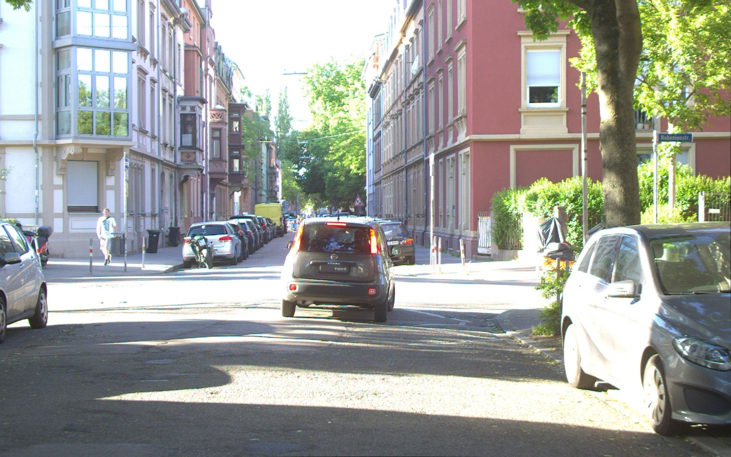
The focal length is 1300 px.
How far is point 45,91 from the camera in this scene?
44491 millimetres

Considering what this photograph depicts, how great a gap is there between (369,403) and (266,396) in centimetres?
94

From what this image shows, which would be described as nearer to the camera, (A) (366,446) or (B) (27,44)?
(A) (366,446)

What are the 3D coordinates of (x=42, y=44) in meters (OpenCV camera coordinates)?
(-10.94, -6.07, 44.46)

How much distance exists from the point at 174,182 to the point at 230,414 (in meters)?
50.8

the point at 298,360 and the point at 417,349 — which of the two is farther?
the point at 417,349

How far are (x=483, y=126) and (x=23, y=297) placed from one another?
27290 millimetres

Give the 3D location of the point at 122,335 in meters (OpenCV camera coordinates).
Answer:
(-3.09, 1.42, 16.78)

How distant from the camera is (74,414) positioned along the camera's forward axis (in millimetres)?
9958

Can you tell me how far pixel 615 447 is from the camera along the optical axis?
9.25 m

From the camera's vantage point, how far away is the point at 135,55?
44720mm

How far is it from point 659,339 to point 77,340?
8.55 metres

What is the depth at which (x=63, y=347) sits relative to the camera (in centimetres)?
1527

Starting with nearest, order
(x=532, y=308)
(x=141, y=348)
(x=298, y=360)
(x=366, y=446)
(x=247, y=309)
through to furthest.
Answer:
(x=366, y=446) < (x=298, y=360) < (x=141, y=348) < (x=247, y=309) < (x=532, y=308)

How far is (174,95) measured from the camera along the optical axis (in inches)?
2337

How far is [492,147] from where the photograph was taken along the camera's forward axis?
140ft

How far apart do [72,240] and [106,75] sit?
5.70m

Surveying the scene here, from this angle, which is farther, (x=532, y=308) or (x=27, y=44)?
(x=27, y=44)

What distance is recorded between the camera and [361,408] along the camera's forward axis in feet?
34.7

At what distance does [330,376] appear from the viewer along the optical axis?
41.7ft

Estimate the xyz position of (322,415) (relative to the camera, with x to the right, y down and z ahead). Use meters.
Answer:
(-0.31, 1.46, 10.04)

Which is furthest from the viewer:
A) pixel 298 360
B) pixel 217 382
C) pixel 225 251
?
pixel 225 251

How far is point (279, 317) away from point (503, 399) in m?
8.28
